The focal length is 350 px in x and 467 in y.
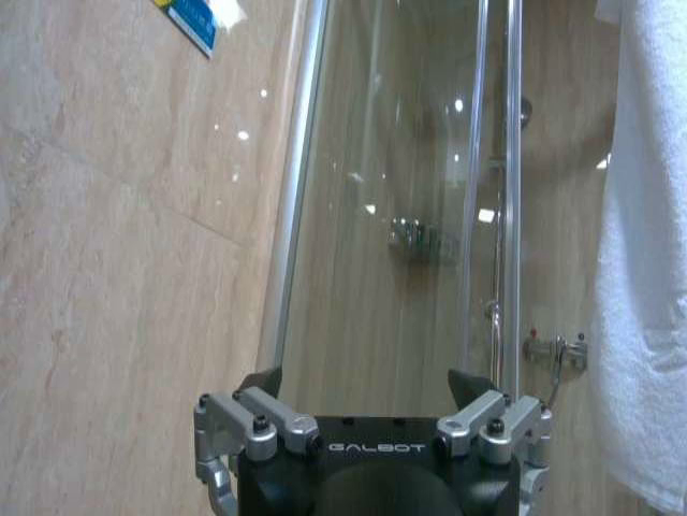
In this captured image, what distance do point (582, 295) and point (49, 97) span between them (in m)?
1.353

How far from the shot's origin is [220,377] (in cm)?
57.6

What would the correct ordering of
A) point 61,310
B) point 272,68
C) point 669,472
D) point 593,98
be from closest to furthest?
point 61,310, point 669,472, point 272,68, point 593,98

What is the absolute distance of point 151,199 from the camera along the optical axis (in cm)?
48.2

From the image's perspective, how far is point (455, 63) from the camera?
2.263 ft

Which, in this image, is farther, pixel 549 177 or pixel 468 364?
pixel 549 177

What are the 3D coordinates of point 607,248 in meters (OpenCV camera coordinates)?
(0.396, -0.015, 0.532)

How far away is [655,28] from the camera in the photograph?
52.4 centimetres

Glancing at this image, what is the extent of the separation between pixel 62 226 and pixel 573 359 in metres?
1.307

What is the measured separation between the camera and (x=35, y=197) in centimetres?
37.1

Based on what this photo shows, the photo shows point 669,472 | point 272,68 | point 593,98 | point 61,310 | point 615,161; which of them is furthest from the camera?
point 593,98

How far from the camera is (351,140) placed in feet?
2.439

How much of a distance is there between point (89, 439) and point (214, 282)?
0.736 feet

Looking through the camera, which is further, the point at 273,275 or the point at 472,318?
the point at 273,275

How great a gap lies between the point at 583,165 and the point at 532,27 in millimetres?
476

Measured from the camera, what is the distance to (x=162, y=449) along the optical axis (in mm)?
487

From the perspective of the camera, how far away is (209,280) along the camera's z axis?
1.850ft

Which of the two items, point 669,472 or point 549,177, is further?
point 549,177

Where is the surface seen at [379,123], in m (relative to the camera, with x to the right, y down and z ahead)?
(0.067, -0.221, 0.744)

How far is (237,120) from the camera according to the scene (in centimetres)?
62.2

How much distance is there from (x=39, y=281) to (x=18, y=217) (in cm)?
5.2

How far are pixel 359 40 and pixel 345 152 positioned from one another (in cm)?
24.0

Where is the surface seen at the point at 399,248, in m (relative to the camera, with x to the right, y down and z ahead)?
(0.100, -0.019, 0.673)
